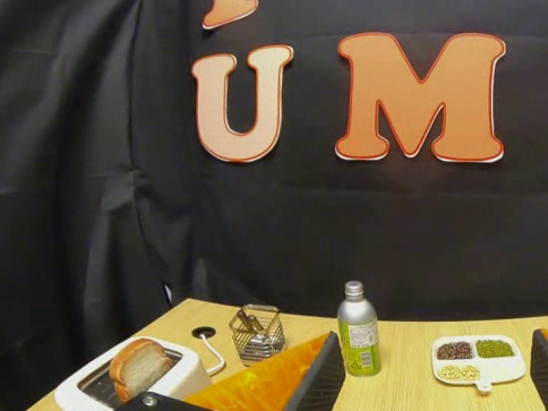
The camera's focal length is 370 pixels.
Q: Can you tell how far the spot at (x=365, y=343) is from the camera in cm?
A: 53.8 cm
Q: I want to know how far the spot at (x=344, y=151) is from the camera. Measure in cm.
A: 79.7 cm
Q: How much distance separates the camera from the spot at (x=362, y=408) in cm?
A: 47.8 cm
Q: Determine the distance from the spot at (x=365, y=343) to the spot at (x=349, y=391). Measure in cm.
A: 10.0 cm
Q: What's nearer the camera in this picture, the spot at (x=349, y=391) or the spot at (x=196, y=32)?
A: the spot at (x=349, y=391)
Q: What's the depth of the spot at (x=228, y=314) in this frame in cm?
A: 86.2 cm
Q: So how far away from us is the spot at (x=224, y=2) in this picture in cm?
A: 89.4 cm
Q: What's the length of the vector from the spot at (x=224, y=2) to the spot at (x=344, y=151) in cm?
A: 60.1 cm
